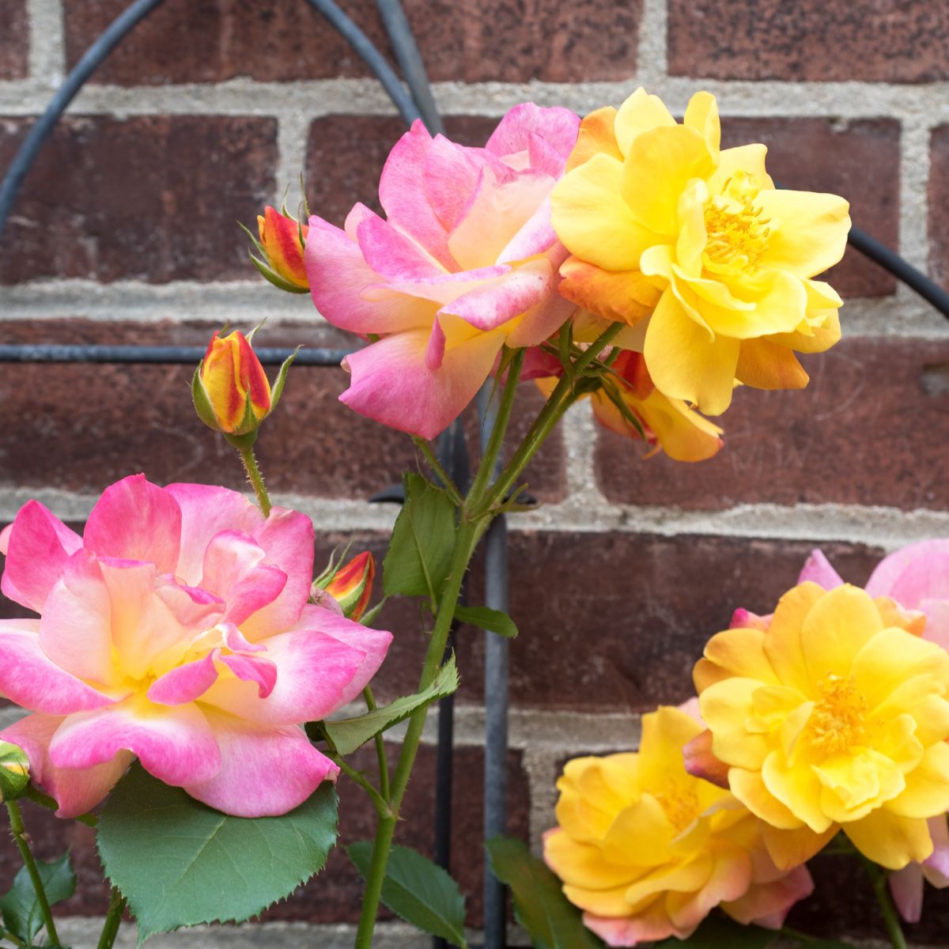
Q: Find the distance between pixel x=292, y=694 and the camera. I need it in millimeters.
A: About 462 mm from the camera.
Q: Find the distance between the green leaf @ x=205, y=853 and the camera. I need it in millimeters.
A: About 454 mm from the camera.
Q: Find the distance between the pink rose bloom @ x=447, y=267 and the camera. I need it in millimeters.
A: About 500 mm from the camera.
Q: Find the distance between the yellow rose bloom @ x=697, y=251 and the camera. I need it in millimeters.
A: About 478 mm from the camera.
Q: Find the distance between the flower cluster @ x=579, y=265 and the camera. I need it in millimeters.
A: About 477 mm from the camera.
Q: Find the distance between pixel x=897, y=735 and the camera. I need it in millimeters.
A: About 578 mm from the camera.
